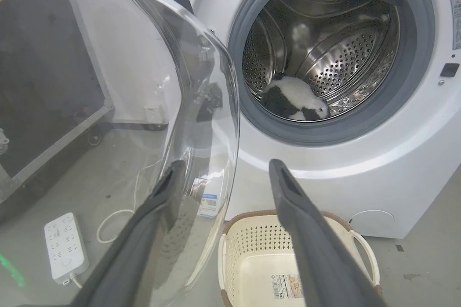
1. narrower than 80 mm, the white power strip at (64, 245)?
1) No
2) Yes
1
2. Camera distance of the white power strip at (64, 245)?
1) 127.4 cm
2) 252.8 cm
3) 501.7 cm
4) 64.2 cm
4
